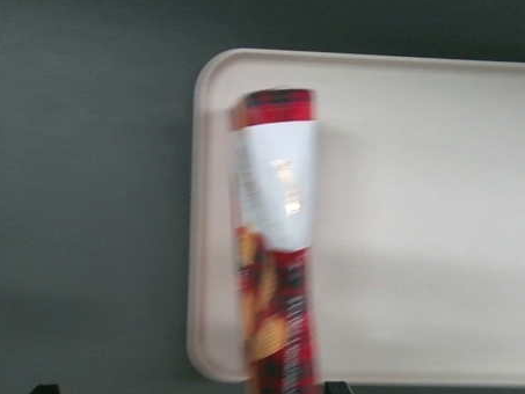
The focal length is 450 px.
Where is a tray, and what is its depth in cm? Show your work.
Location: (451, 216)
Edge pixels: (388, 382), (393, 56)
Size in pixels = sqrt((393 - 388)^2 + (382 - 56)^2) = 326 px
Physical size ≈ 26.6 cm
Depth = focal length * physical size / size in pixels = 450 * 26.6 / 326 = 36.7 cm
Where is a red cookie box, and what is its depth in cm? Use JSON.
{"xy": [279, 256], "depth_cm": 25.8}
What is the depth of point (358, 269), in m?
0.371
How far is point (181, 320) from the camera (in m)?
0.370
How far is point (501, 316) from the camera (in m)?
0.382
